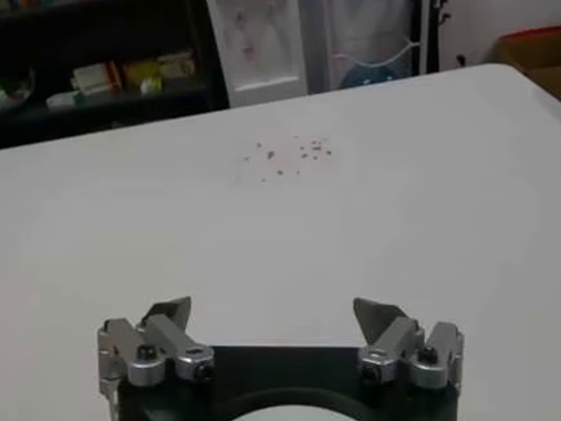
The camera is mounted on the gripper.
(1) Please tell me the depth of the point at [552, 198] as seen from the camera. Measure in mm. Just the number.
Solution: 384
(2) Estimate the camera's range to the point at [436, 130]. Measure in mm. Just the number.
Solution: 498
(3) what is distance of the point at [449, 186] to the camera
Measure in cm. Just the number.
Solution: 41.5
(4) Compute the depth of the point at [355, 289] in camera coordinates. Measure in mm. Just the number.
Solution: 336
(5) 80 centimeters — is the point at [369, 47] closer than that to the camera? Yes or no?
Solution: no
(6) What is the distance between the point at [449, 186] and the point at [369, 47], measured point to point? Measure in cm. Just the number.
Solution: 162.5
